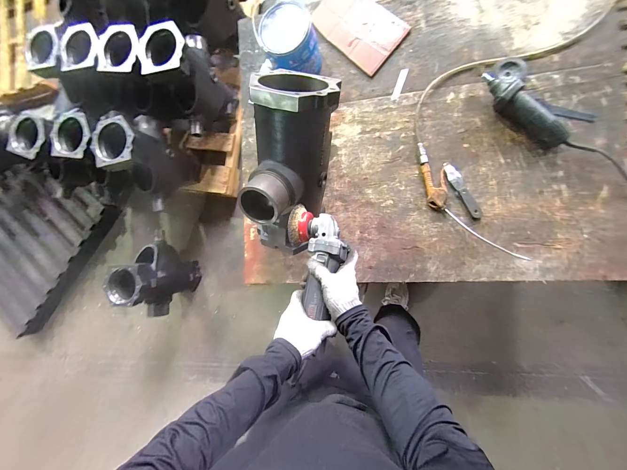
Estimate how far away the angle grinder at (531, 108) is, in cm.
76.3
